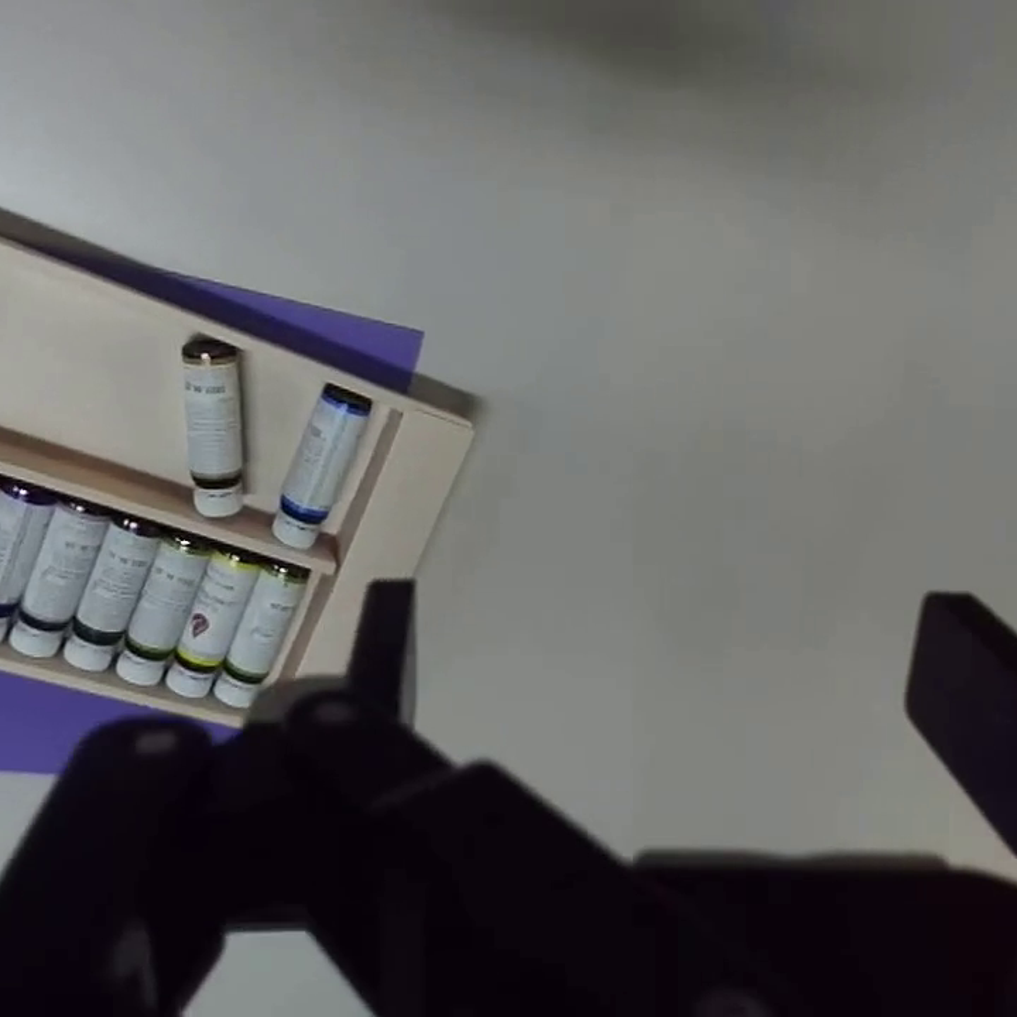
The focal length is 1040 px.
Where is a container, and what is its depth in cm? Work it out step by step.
Location: (339, 414)
Opposite edges: (287, 544), (351, 392)
Size in the image = √((351 - 287)² + (544 - 392)²) = 165 px
Physical size ≈ 7.9 cm
Distance from the camera = focal length × physical size / size in the image = 1040 × 7.9 / 165 = 49.8 cm
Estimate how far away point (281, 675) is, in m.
0.516
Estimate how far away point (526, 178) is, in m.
0.491
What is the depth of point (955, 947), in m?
0.086
